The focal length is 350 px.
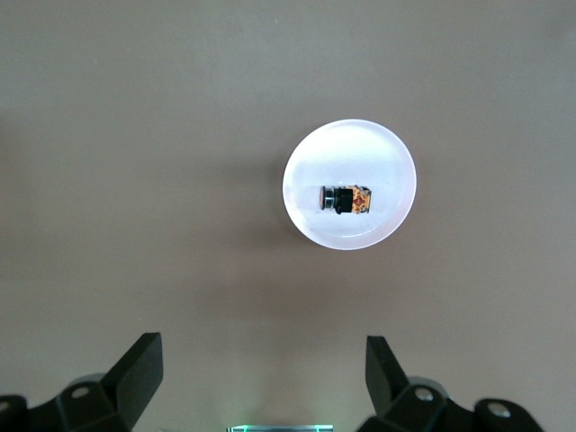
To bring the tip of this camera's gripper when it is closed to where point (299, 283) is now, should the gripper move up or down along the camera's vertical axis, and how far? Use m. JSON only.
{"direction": "down", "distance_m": 0.043}

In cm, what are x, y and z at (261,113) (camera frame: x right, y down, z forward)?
(-3.9, -14.1, 47.4)

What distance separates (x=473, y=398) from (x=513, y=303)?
0.19 metres

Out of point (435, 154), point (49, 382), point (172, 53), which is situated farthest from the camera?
point (49, 382)

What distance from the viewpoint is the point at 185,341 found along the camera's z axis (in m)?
0.58

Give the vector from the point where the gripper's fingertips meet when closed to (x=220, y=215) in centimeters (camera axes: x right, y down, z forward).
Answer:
(-9.2, -6.3, 35.3)

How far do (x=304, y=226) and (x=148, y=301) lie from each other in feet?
0.92

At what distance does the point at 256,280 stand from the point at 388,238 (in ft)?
0.70

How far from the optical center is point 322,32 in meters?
0.45

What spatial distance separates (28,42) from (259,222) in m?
0.38

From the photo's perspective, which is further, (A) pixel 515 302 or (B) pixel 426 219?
(A) pixel 515 302

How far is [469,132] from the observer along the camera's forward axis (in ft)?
1.58

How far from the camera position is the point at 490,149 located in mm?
488

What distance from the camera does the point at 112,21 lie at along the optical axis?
44.0 cm

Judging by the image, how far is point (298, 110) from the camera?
0.47 metres

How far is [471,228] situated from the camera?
523 millimetres

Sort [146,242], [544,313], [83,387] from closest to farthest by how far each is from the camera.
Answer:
[83,387]
[146,242]
[544,313]

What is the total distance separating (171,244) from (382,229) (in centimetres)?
31.8

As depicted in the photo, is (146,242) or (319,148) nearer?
(319,148)

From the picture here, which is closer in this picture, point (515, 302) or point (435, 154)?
point (435, 154)

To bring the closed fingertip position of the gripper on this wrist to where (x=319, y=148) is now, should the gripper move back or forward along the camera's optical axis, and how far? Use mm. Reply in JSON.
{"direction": "forward", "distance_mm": 321}

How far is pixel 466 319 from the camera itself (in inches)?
22.37

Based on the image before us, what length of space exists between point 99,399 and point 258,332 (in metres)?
0.49

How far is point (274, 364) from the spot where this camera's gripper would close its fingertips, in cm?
46.9

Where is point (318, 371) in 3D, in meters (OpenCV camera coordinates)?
(0.048, 0.264, 0.597)

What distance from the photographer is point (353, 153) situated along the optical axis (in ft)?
1.60

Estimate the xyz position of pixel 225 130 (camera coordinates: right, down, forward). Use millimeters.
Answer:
(-89, -119, 481)
